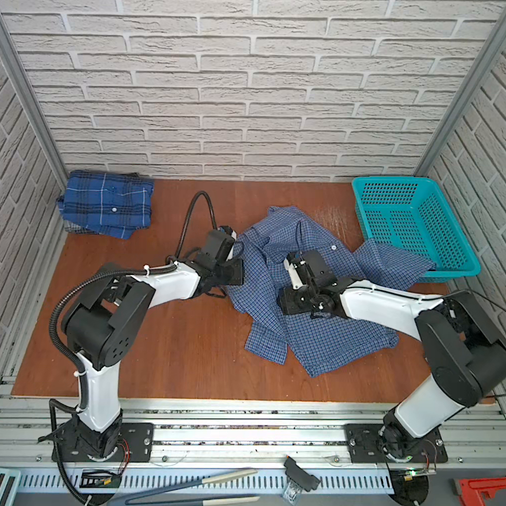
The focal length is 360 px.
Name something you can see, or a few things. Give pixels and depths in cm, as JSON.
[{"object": "folded dark blue plaid shirt", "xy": [88, 202], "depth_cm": 105.3}, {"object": "small black clip tool", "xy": [309, 482], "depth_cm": 69.7}, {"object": "black round foot disc", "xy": [409, 489], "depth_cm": 71.8}, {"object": "red pipe wrench", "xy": [472, 490], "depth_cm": 69.4}, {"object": "long blue-handled tongs", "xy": [123, 504], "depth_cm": 67.7}]
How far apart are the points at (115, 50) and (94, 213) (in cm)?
44.1
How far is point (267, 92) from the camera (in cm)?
102.4
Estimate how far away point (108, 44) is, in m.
0.915
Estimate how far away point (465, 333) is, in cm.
53.6
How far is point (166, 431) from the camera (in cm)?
78.1
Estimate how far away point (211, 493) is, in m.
0.708
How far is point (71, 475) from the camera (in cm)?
71.6
